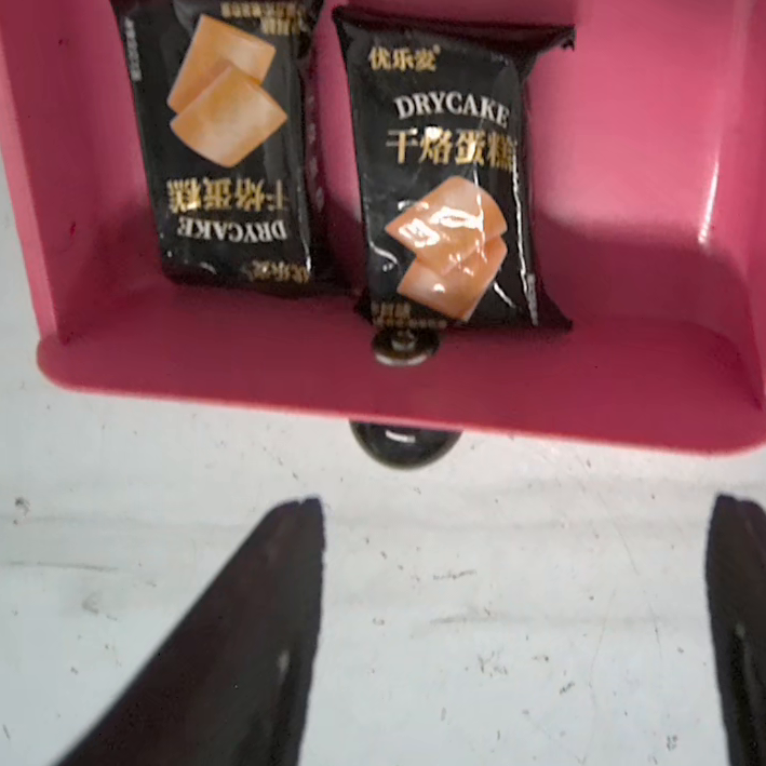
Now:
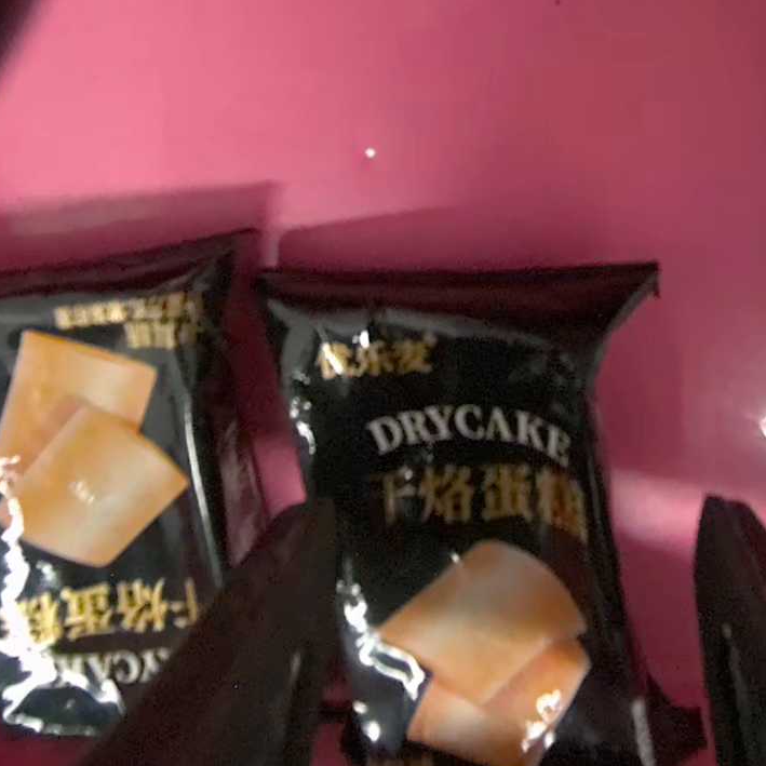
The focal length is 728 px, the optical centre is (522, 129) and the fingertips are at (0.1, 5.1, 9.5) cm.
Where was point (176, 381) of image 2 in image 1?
[286, 57]
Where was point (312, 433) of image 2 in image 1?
[361, 101]
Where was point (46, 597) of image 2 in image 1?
[194, 181]
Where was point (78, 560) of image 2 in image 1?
[216, 161]
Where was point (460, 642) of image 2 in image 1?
[432, 235]
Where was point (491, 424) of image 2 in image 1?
[466, 104]
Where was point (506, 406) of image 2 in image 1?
[475, 94]
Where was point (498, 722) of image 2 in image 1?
[450, 284]
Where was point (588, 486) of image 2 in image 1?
[518, 145]
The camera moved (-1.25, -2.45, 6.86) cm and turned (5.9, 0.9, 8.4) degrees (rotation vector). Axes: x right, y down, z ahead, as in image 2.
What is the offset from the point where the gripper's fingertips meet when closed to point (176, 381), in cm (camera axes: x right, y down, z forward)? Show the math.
Same point in image 1: (286, 57)
Lens distortion: small, but non-square pixels can throw off triangulation
Depth ≈ 10.1 cm
Right of the camera ≈ -4.8 cm
Down from the camera ≈ 3.3 cm
From the fingertips = (right, down, depth) - fingertips = (-4.8, 3.3, 10.1) - (0.1, 5.1, 9.5) = (-4.9, -1.8, 0.6) cm
If I closed now, would that point be between the fingertips? maybe
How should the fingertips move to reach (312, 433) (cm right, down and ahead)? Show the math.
Same point in image 1: (361, 101)
Lens distortion: small, but non-square pixels can throw off triangulation
Depth ≈ 9.8 cm
Right of the camera ≈ -2.8 cm
Down from the camera ≈ 3.8 cm
From the fingertips = (right, down, depth) - fingertips = (-2.8, 3.8, 9.8) - (0.1, 5.1, 9.5) = (-2.9, -1.3, 0.3) cm
If I closed now, would that point be between the fingertips? maybe
